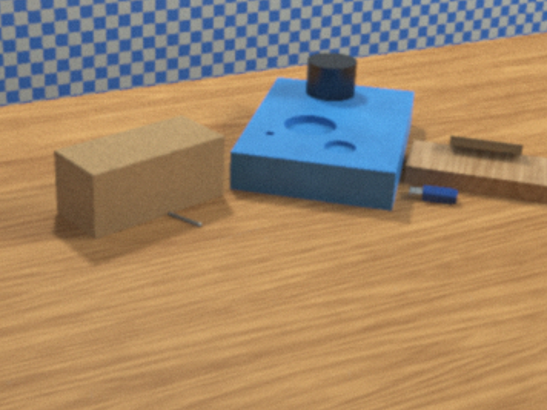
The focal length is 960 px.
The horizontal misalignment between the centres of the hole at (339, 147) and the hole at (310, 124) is 5.7 centimetres.
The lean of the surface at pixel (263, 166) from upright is 0 degrees.
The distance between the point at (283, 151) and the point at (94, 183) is 19.3 centimetres.
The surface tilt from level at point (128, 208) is 90 degrees.
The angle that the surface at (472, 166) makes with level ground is 1 degree.
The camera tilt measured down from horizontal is 27 degrees.
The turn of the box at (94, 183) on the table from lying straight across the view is 42 degrees.
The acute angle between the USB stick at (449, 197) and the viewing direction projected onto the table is 80 degrees.
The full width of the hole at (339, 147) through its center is 3.0 centimetres.
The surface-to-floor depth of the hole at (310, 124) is 0.8 centimetres.
